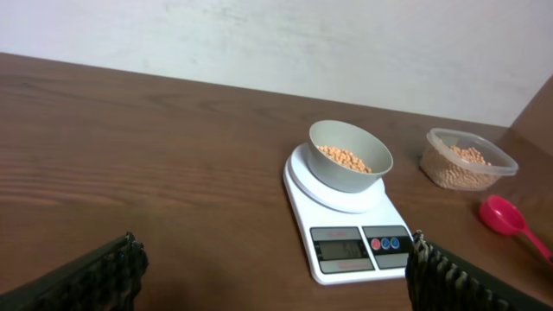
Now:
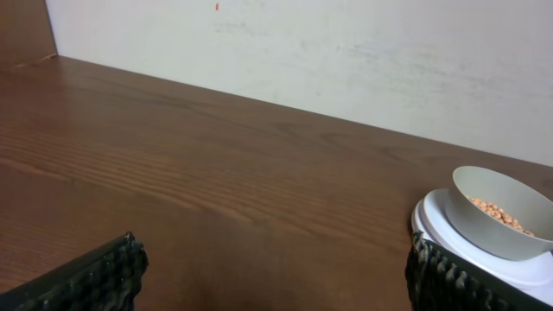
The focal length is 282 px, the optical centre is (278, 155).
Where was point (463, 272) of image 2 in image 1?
on the gripper
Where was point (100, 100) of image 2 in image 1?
out of view
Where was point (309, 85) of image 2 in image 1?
[181, 51]
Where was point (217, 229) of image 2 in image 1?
[84, 220]
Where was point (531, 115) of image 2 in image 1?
[377, 69]
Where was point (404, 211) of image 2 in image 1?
[278, 167]
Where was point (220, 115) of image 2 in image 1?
[77, 92]
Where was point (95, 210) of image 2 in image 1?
out of view
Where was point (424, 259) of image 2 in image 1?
on the gripper
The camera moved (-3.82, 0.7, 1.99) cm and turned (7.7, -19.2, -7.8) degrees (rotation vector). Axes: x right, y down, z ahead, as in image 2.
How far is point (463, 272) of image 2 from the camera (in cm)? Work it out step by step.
Match in image 1: it moves with the camera, so can't triangulate
Depth by eye ≈ 7.2 cm
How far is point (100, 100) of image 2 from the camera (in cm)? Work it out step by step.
Match in image 1: out of view, so can't triangulate
Depth by eye ≈ 48.6 cm
